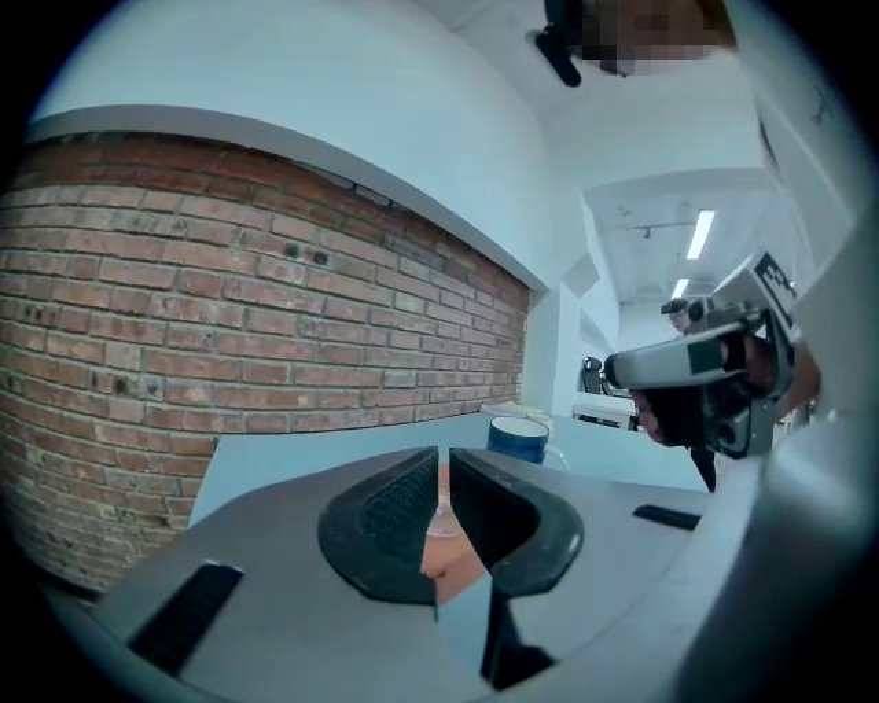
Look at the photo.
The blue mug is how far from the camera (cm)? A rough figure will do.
21
